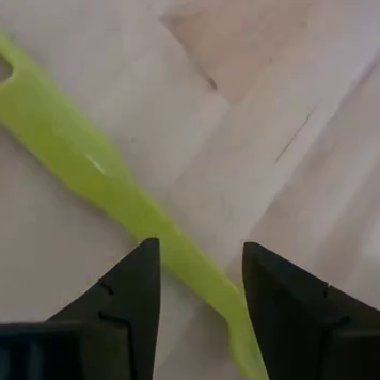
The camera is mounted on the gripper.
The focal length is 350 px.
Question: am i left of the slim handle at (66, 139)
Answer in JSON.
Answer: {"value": false}

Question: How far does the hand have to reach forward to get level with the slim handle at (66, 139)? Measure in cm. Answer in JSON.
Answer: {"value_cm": 1.3}

